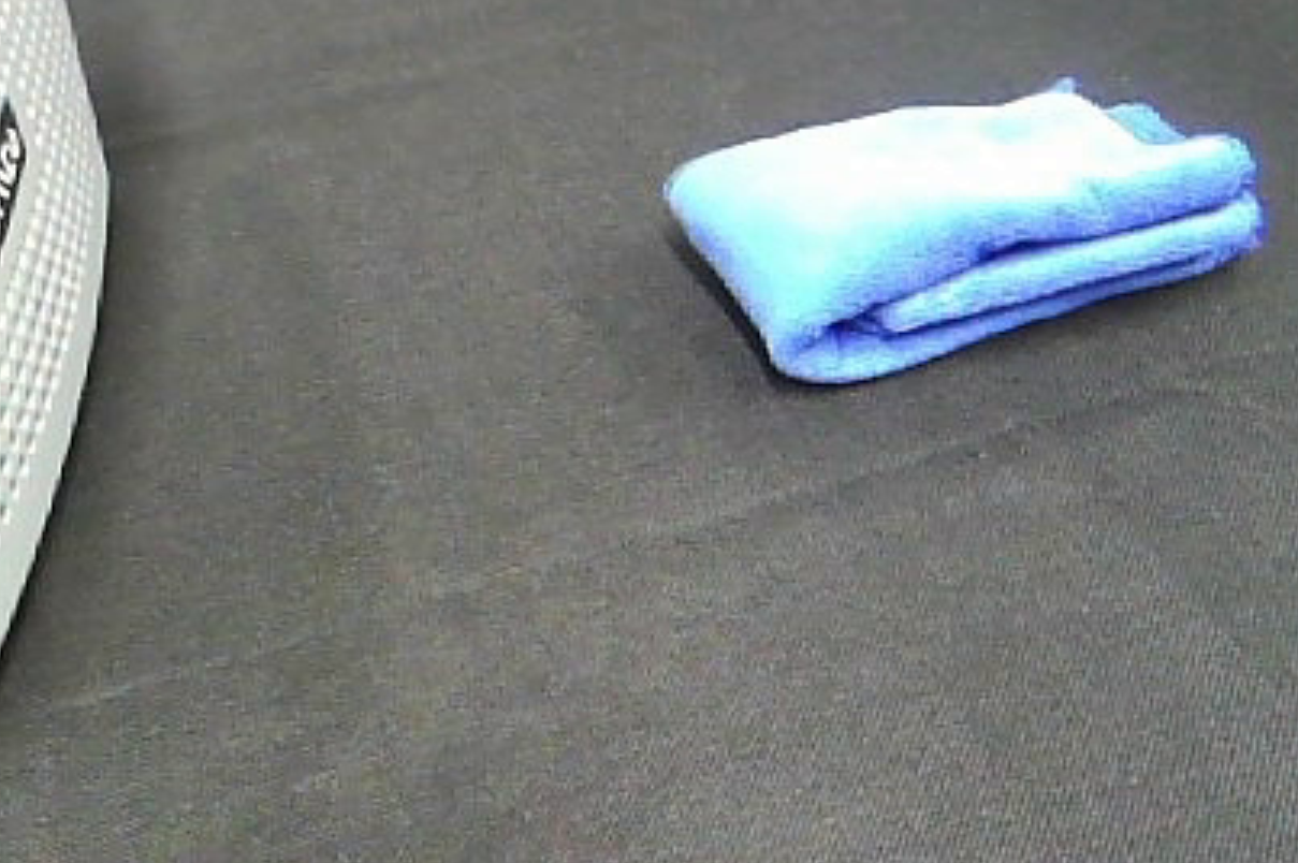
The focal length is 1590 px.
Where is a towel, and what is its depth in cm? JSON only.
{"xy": [897, 236], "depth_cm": 49.0}
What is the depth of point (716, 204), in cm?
54.0
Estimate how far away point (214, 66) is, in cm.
69.3
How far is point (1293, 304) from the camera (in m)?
0.54
